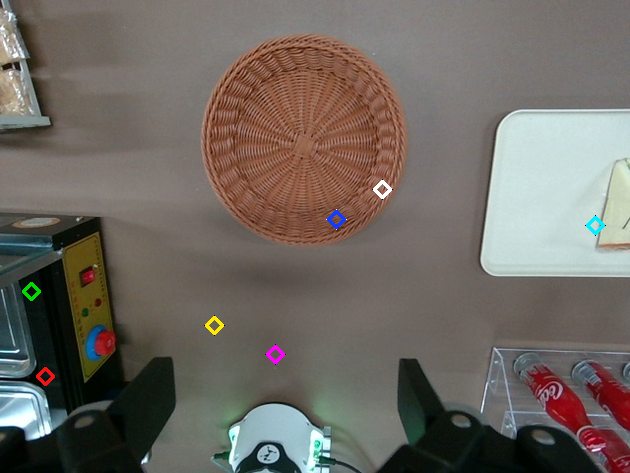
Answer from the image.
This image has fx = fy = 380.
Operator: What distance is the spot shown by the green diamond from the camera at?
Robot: 54 centimeters
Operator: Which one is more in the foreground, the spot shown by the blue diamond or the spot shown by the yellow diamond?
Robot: the spot shown by the blue diamond
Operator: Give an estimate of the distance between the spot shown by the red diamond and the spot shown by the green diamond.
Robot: 14 centimeters
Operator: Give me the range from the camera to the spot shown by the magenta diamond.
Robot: 71 centimeters
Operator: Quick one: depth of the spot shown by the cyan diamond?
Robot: 61 centimeters
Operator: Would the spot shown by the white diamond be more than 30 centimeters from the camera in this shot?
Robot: yes
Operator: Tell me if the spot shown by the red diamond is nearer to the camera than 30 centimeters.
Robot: no
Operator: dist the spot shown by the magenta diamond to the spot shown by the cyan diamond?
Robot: 59 centimeters
